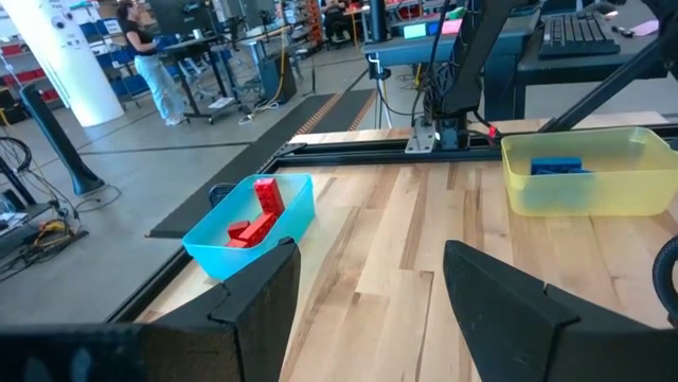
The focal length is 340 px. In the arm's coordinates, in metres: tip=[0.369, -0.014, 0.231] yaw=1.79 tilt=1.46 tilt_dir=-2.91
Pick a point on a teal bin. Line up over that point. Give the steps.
Teal bin: at (254, 228)
Where the gripper would land: below the image
Offset right in the image: about -0.165 m
Offset up in the image: about 0.338 m
Image right, in the arm's axes = (cos(yaw), sin(yaw)) = (cos(1.79), sin(1.79)) = (-0.217, 0.976)
Image up, in the arm's axes = (-sin(yaw), cos(yaw)) = (-0.976, -0.217)
Move = offset right * image right + offset up * image up = -0.165 * (-0.217, 0.976) + 0.338 * (-0.976, -0.217) = (-0.294, -0.234) m
New position = tip + move = (0.369, -0.014) + (-0.294, -0.234) = (0.075, -0.248) m
Length of the move = sqrt((-0.294)^2 + (-0.234)^2) = 0.376 m
Lined up to begin with (within 0.02 m)? 0.376 >= 0.02, so no
